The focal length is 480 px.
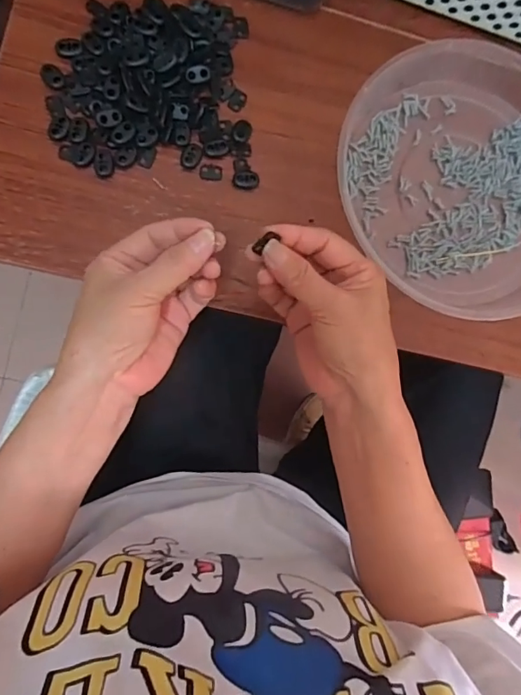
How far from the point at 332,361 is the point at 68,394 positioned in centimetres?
15.9

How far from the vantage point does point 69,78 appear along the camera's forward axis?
387 mm

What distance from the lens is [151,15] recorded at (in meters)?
0.397

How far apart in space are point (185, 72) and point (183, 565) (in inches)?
14.59

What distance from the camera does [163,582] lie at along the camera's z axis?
25.7 centimetres

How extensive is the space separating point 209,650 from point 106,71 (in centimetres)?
41.0

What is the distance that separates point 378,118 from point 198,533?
379mm

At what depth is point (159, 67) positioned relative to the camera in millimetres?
387

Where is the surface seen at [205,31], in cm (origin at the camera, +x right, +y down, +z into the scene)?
(-4.6, -26.7, 40.8)

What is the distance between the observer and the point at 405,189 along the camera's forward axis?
42.6 centimetres

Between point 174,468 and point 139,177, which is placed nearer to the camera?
point 139,177

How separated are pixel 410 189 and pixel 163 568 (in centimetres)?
35.8

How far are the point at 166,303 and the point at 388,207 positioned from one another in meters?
0.221

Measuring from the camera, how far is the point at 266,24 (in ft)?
1.400

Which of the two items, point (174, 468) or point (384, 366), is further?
point (174, 468)

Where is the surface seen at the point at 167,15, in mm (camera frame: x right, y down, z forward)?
(-77, -275, 399)

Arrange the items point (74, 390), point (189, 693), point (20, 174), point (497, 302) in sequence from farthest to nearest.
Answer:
point (497, 302)
point (20, 174)
point (74, 390)
point (189, 693)

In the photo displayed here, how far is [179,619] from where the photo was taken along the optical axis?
0.238 meters

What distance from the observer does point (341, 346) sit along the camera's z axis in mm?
297

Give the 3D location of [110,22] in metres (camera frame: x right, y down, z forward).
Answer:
(-0.123, -0.266, 0.396)

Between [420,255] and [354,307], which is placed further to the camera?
[420,255]

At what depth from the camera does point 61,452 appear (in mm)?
289

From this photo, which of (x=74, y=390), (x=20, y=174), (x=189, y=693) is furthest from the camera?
(x=20, y=174)
